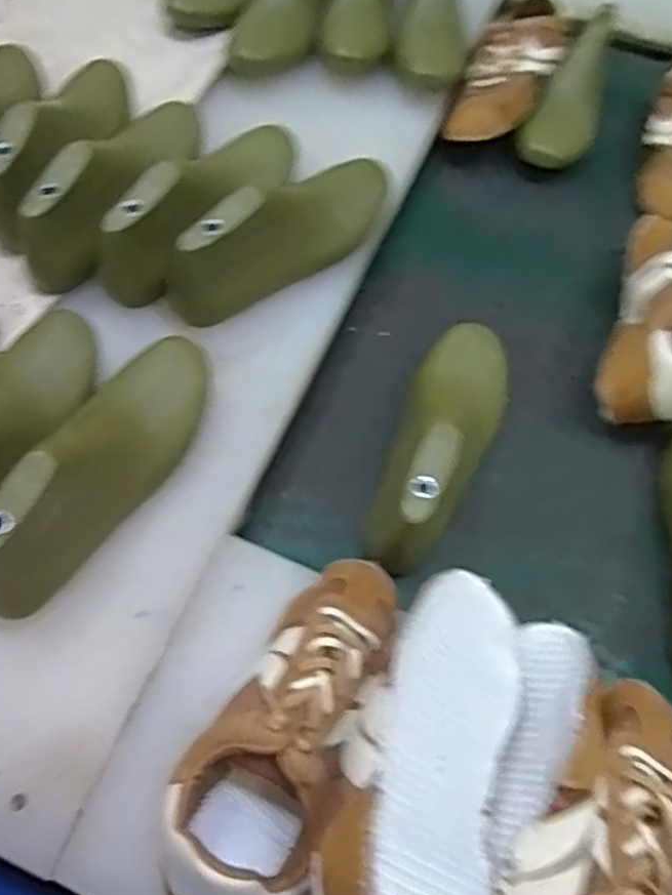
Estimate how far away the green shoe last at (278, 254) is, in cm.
62.2
